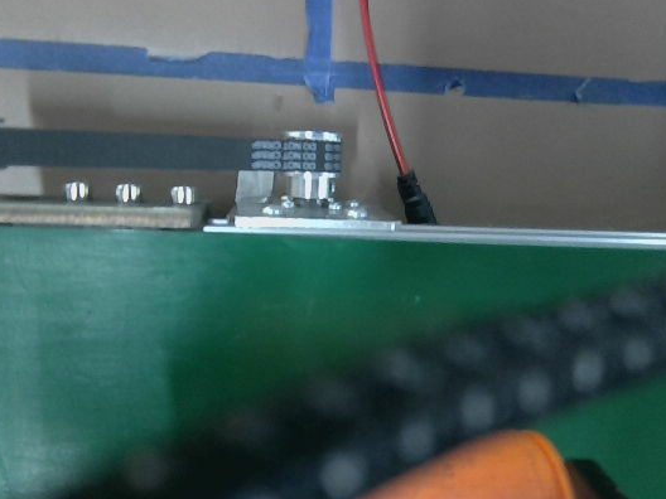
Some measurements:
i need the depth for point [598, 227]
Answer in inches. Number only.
9.7
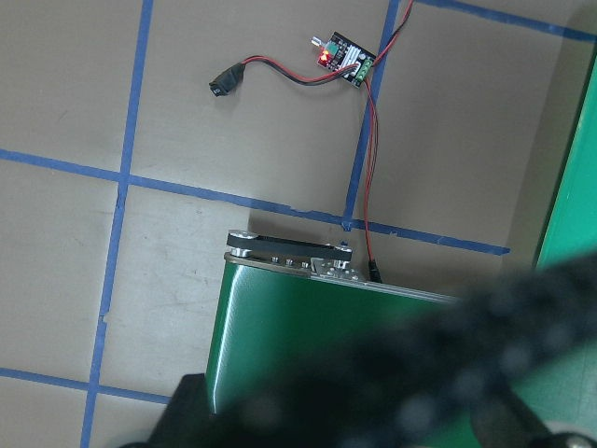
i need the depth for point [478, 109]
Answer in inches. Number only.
17.9
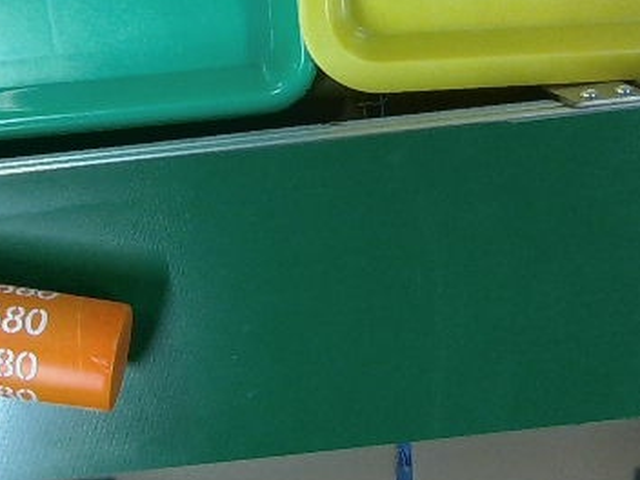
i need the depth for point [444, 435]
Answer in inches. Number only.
15.9
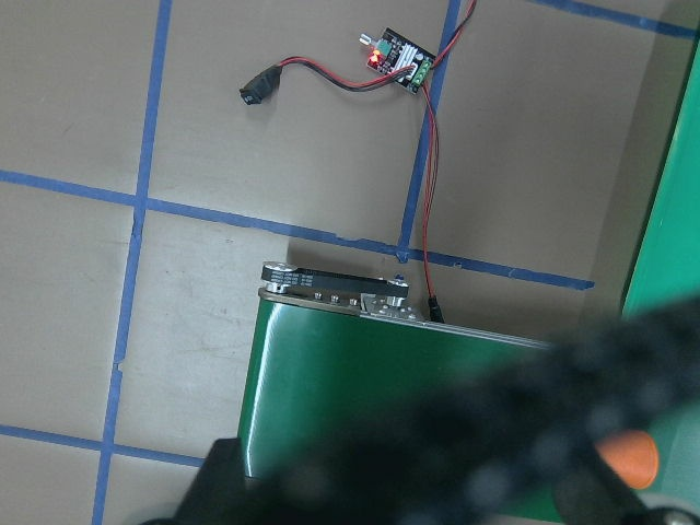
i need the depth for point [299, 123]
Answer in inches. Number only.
17.6
